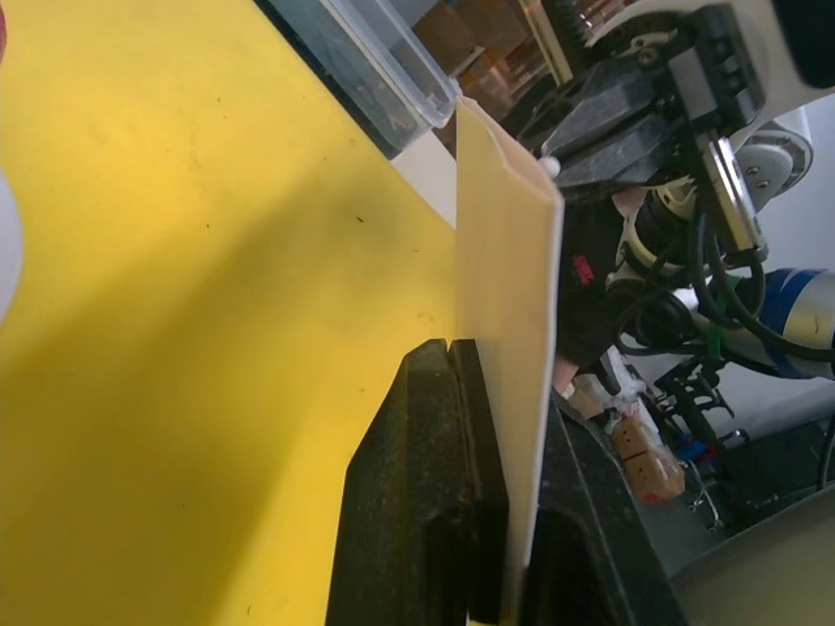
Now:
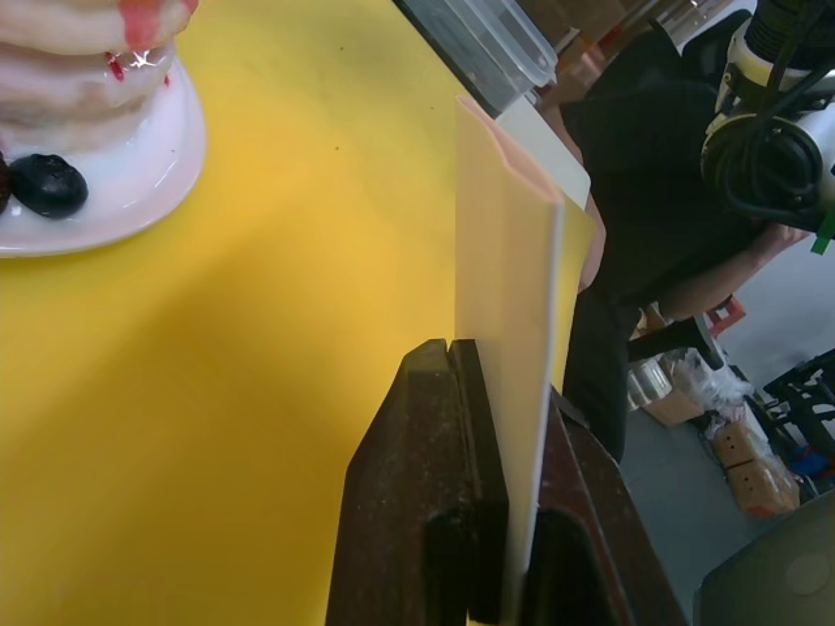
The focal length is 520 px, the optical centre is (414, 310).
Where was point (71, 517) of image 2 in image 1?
out of view
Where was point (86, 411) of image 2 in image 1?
out of view
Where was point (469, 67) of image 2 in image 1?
[368, 99]
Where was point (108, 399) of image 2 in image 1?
out of view
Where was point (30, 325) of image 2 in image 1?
out of view
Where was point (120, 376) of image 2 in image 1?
out of view
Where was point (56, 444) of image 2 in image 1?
out of view
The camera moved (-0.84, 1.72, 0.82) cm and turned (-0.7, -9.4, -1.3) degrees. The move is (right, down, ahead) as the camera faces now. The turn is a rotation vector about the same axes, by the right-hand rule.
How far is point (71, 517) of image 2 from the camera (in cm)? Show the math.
Match in image 1: out of view, so can't triangulate
Depth by eye ~ 10.1 cm
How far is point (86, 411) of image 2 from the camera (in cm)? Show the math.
Match in image 1: out of view, so can't triangulate
Depth by eye ~ 11.1 cm
